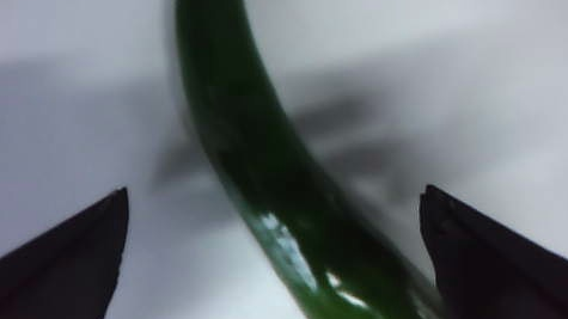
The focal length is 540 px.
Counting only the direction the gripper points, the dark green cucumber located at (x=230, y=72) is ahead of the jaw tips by 11 millimetres.
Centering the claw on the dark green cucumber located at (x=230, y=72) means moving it 11 millimetres left and 31 millimetres up.
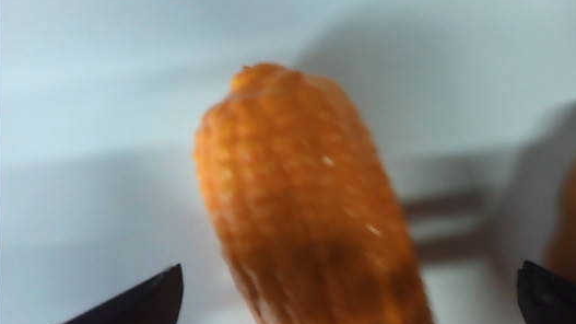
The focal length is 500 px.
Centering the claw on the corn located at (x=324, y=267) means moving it 6 millimetres left and 15 millimetres up.
